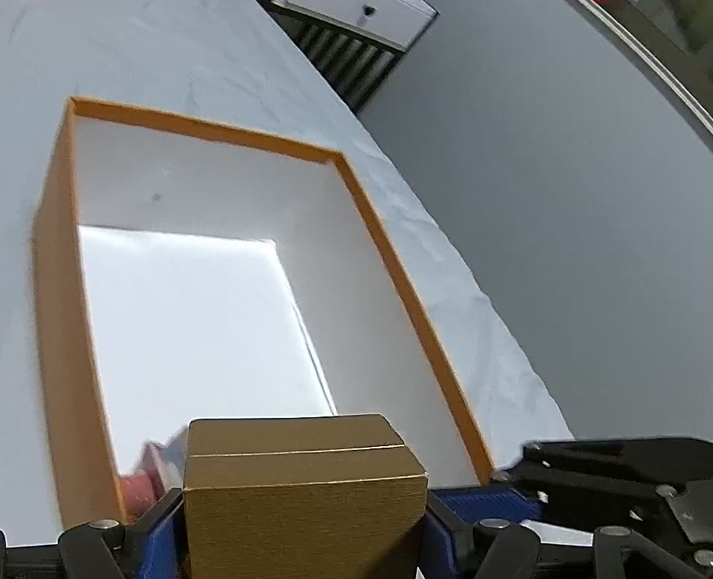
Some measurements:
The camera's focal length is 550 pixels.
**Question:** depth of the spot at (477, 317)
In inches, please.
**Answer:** The depth is 25.9 inches.

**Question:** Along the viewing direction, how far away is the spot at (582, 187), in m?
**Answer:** The spot at (582, 187) sits about 1.286 metres away.

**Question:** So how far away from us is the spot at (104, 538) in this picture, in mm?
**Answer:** The spot at (104, 538) sits about 84 millimetres away.

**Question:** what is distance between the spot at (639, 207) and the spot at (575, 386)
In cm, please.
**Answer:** 48.5 centimetres

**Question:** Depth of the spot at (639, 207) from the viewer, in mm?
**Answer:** 1213 millimetres or so.

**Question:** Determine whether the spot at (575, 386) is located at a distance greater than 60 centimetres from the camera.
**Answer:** yes

